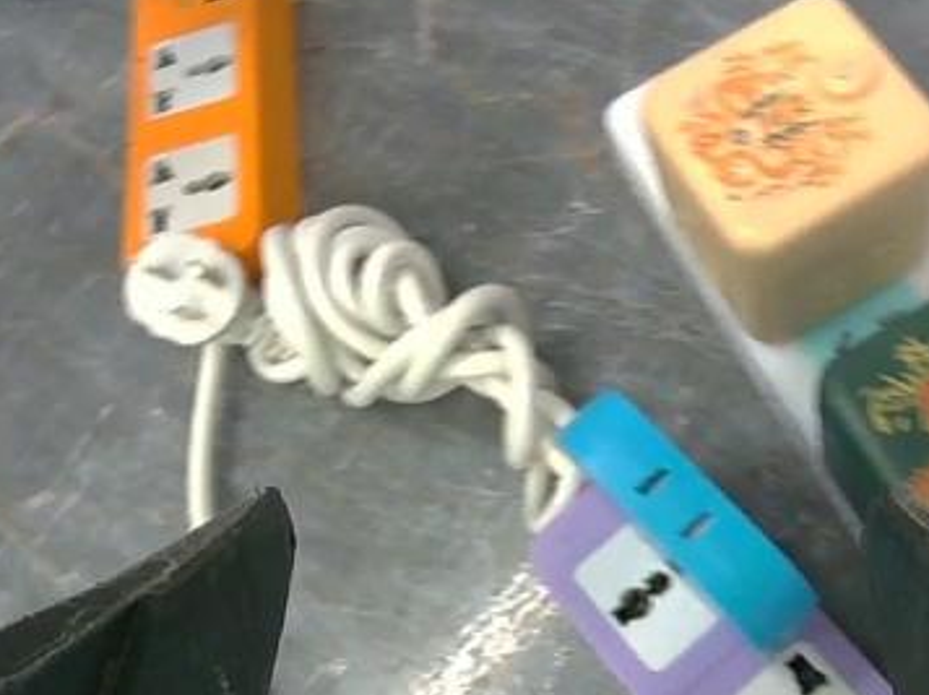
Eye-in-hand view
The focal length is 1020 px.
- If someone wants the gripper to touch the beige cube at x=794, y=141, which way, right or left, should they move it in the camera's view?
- Right
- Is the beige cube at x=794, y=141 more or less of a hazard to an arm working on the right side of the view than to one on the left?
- More
